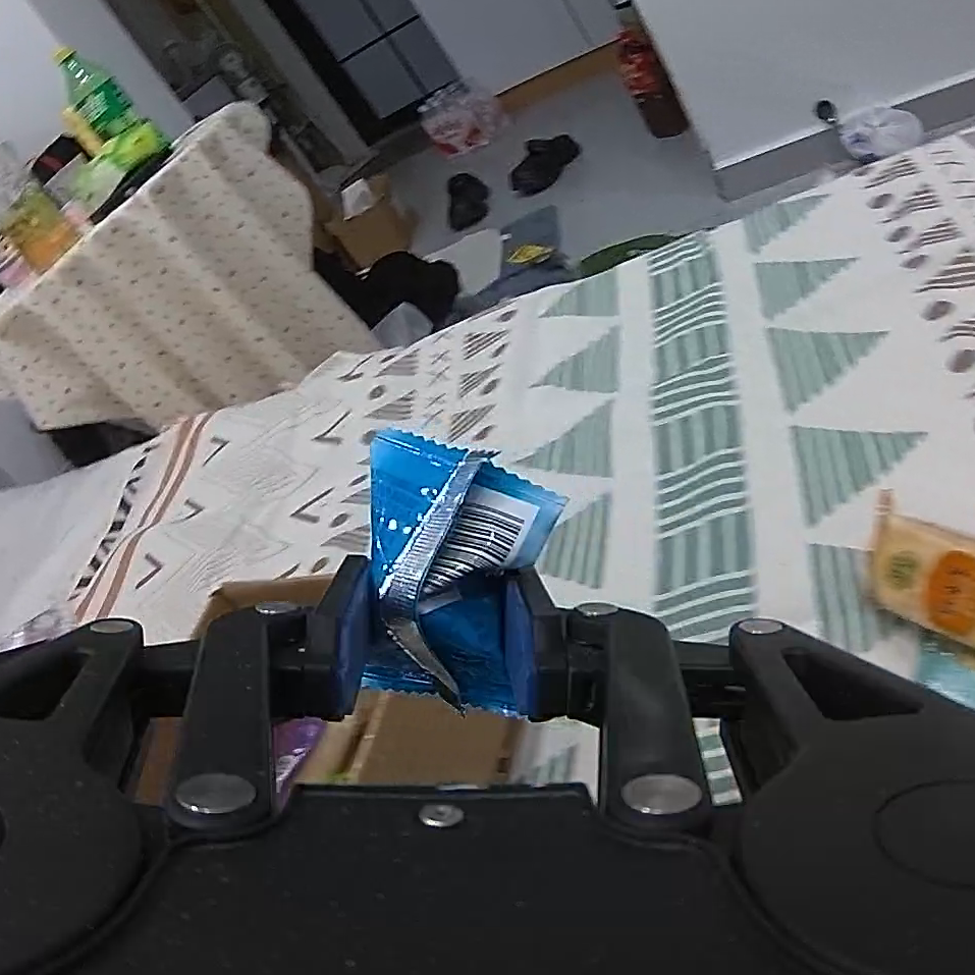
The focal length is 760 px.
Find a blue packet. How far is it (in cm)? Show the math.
Location: (455, 523)
Opposite edges: (412, 690), (473, 451)
Apparent size = √((473 - 412)² + (690 - 451)²) = 247 px
Real size ≈ 4.5 cm
Depth = focal length · real size / apparent size = 760 · 4.5 / 247 = 13.8 cm
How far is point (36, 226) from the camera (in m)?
0.884
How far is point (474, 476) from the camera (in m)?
0.139
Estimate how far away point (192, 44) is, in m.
2.948
